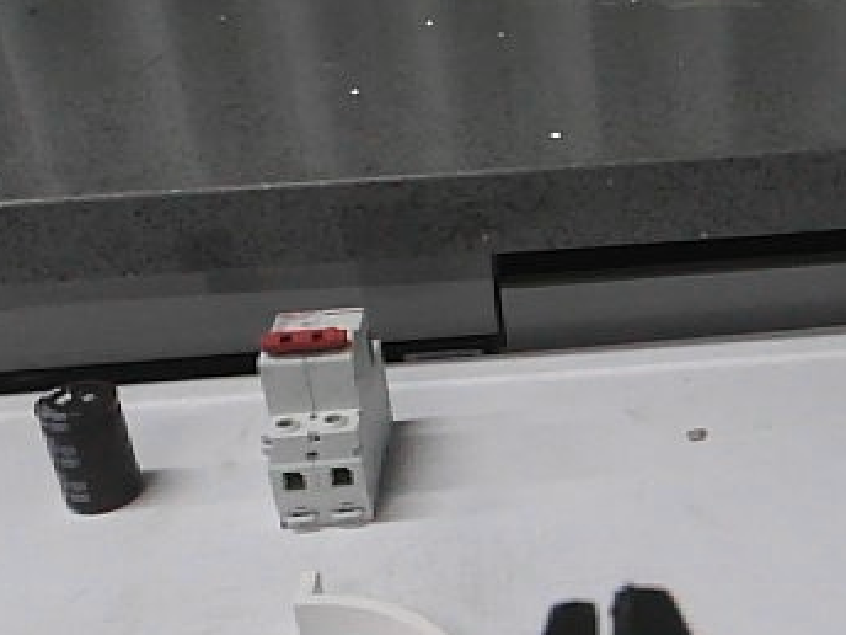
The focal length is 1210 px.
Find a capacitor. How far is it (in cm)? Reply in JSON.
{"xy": [82, 412], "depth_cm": 47.2}
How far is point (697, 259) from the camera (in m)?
0.59
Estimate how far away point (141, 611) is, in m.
0.43
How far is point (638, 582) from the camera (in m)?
0.43
